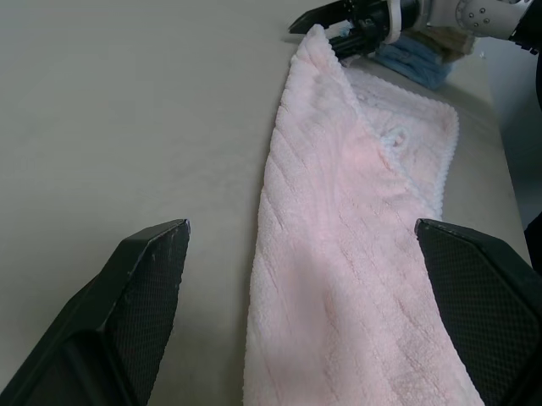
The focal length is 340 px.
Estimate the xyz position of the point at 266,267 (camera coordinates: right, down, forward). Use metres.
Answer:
(-0.002, 0.031, 0.162)

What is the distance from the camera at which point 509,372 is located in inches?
2.47

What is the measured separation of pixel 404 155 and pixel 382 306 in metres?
0.16

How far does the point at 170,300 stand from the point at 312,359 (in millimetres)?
78

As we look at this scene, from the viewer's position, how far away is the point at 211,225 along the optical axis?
0.17m

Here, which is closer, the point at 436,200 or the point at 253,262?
the point at 253,262

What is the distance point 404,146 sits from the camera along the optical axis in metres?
0.30

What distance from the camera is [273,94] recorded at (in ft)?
0.95

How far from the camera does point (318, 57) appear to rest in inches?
13.06

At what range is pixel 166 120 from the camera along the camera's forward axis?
22.6 cm

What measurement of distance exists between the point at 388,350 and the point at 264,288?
63 mm

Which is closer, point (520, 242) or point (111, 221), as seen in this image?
point (111, 221)

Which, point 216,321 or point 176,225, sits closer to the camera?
point 176,225

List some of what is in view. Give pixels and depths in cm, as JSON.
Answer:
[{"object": "towel", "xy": [338, 255], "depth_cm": 18.2}, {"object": "light blue cloth", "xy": [414, 63], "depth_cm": 40.5}]

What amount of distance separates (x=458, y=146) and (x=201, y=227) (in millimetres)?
287

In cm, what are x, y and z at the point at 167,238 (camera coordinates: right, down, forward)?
(-2.7, 0.9, 8.6)

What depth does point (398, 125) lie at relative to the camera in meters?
0.32

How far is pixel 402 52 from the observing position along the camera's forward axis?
402mm
